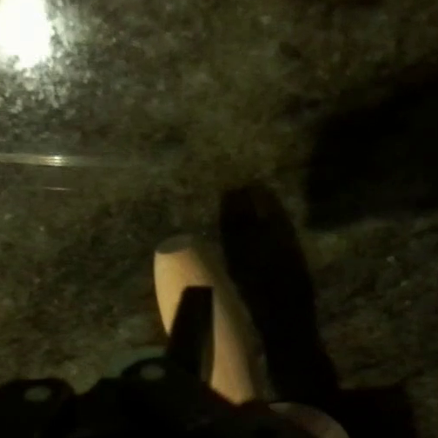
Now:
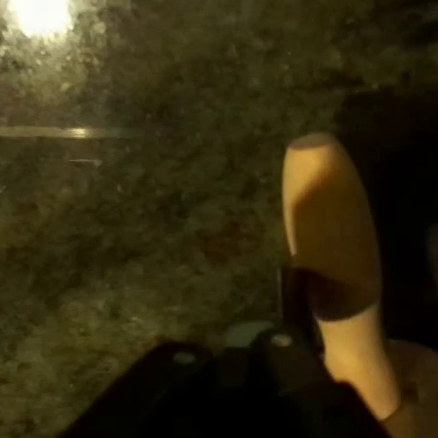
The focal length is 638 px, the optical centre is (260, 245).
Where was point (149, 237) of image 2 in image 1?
[84, 343]
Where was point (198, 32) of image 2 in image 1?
[126, 178]
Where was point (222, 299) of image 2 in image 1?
hidden
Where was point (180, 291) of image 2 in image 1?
hidden
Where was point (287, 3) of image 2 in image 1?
[202, 159]
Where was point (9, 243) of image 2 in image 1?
out of view
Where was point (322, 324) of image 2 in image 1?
moved
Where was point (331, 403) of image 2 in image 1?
on the gripper
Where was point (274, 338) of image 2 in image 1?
on the gripper
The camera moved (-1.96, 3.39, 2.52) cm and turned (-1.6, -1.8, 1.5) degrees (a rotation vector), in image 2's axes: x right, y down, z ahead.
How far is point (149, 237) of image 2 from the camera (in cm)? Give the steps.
Match in image 1: (84, 343)
Lens distortion: small
Without the rotation = (84, 343) rotated by (1.6, 1.8, -1.5) degrees = (108, 328)
Parallax in y = 328 − 237 = 91 px
Pixels from centre = 328 − 245 = 83 px
Depth = (focal length × move down − pixels from centre × move ahead) ÷ parallax = (638 × 3.39 − 83 × 2.52) ÷ 91 = (2162.82 − 209.16) ÷ 91 = 1953.66 ÷ 91 = 21.5 cm
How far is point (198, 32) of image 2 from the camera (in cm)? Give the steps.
Match in image 1: (126, 178)
Lens distortion: small
Without the rotation = (126, 178) rotated by (1.6, 1.8, -1.5) degrees = (144, 164)
Parallax in y = 164 − 32 = 132 px
Pixels from centre = 164 − 245 = -81 px
Depth = (focal length × move down − pixels from centre × move ahead) ÷ parallax = (638 × 3.39 − (-81) × 2.52) ÷ 132 = (2162.82 − (-204.12)) ÷ 132 = 2366.94 ÷ 132 = 17.9 cm
